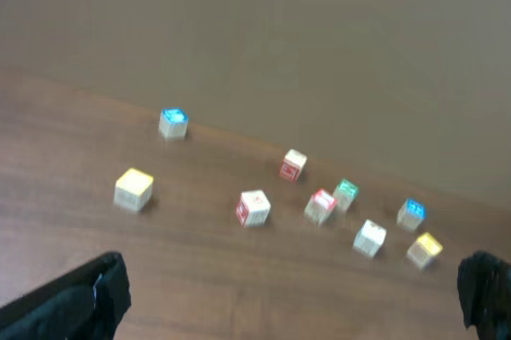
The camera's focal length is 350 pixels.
Question: How much reach is still needed along the approach axis to get level with the red-edged cube at (295, 158)?
A: 26.1 inches
B: 16.0 inches
Answer: B

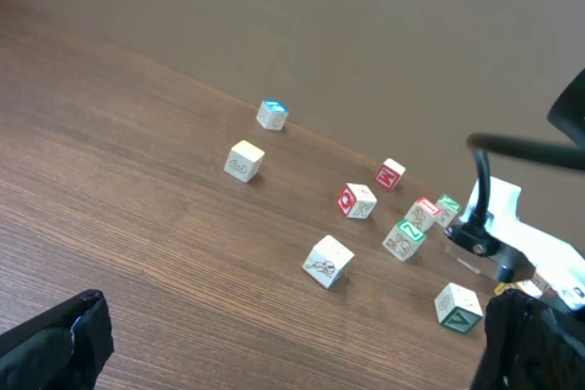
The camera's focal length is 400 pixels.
Question: How much reach is still needed along the approach axis to get level with the numbered cube at (331, 256)?
A: 17.2 inches
B: 8.2 inches
Answer: B

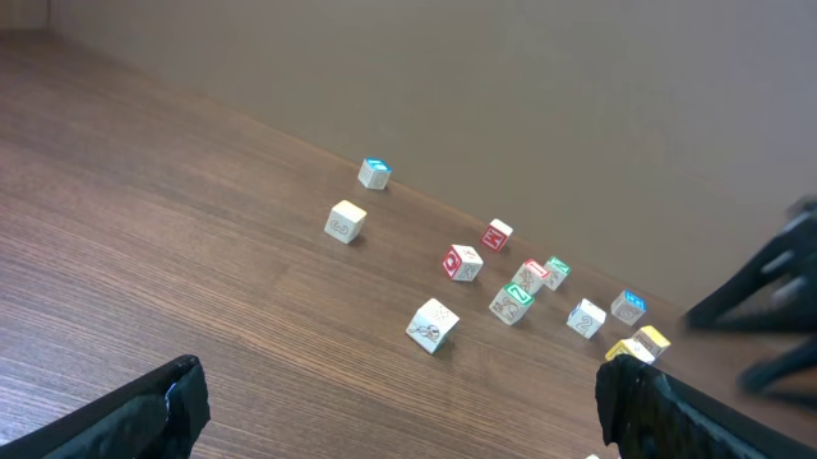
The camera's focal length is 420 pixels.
Question: How much reach is still needed along the approach axis to get level with the pinched cube at (512, 304)?
A: 3.5 inches
B: 5.1 inches
C: 7.6 inches
D: 11.2 inches
Answer: D

